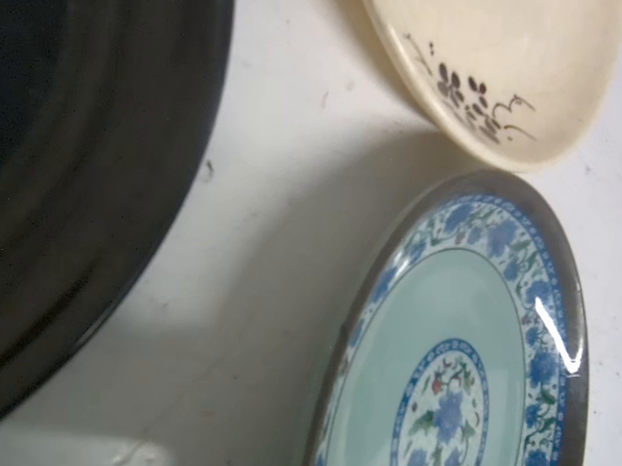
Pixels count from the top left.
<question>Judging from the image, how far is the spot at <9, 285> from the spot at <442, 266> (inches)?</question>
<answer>4.2 in.</answer>
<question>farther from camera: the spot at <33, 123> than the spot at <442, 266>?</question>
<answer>No.</answer>
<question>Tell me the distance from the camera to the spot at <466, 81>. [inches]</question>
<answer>5.3 in.</answer>
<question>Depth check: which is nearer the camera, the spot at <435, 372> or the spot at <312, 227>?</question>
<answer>The spot at <312, 227>.</answer>
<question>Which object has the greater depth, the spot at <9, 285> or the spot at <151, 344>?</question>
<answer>The spot at <151, 344>.</answer>
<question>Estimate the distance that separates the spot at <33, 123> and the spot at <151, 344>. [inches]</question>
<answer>1.7 in.</answer>
